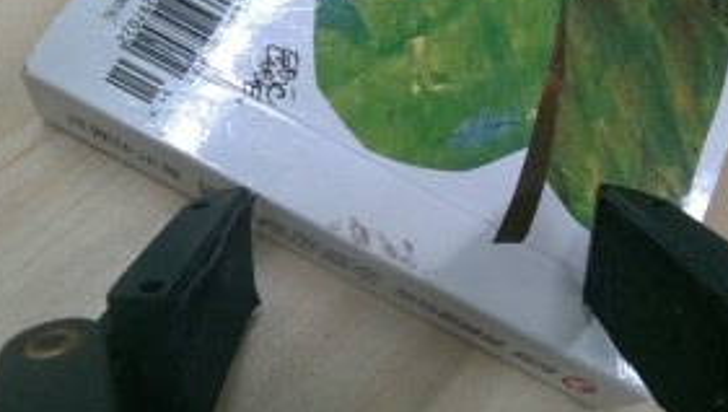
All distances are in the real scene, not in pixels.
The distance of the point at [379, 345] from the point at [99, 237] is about six centimetres.
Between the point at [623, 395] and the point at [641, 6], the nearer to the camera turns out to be the point at [623, 395].
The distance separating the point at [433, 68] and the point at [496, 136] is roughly two centimetres.
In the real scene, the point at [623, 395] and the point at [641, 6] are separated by nine centimetres, point to point.
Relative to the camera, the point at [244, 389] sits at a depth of ten centimetres.
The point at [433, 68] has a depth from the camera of eleven centimetres.
